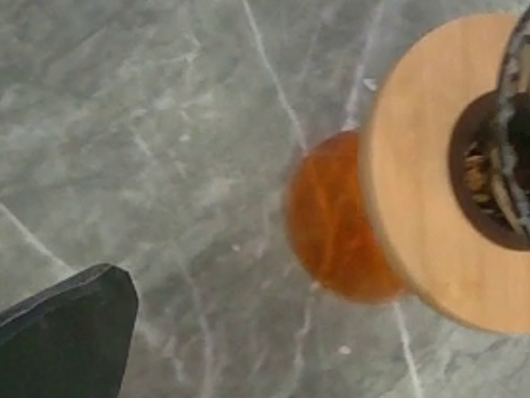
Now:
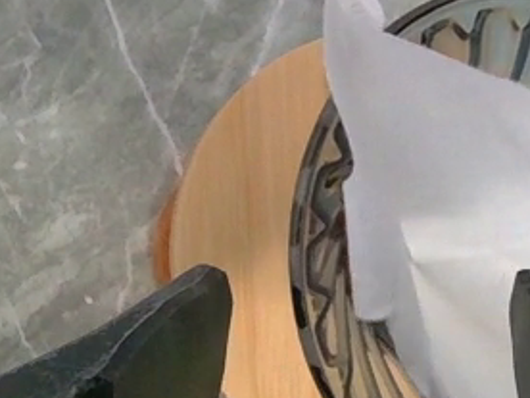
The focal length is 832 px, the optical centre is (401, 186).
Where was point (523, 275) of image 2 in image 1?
moved
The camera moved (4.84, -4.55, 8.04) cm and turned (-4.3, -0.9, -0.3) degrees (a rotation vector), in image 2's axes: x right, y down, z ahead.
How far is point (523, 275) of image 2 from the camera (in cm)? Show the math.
Same point in image 1: it moved, so can't triangulate
Depth ≈ 13.8 cm
